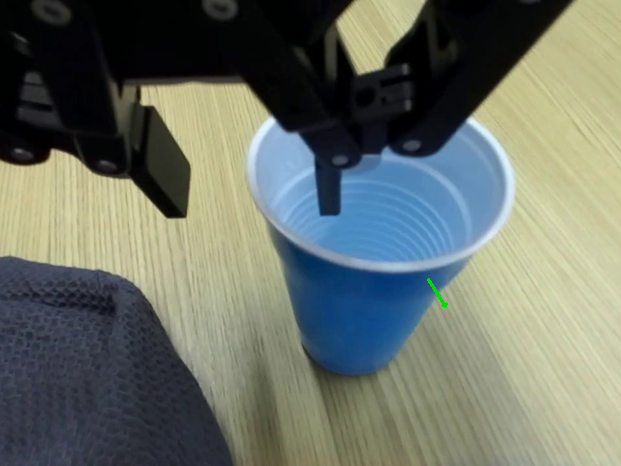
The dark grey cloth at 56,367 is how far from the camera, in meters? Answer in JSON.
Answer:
{"result_m": 0.213}
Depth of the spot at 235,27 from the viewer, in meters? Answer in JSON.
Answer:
{"result_m": 0.073}
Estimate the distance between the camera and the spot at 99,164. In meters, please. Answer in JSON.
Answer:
{"result_m": 0.122}
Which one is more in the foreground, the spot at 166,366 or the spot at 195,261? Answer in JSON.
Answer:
{"result": "spot at 166,366"}
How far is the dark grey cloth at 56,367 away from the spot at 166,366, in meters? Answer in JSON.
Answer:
{"result_m": 0.051}
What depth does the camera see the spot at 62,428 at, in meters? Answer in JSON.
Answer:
{"result_m": 0.182}
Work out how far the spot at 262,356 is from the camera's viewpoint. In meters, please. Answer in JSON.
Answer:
{"result_m": 0.245}
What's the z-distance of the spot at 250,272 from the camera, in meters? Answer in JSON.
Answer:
{"result_m": 0.276}
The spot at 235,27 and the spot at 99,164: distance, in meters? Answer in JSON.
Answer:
{"result_m": 0.066}
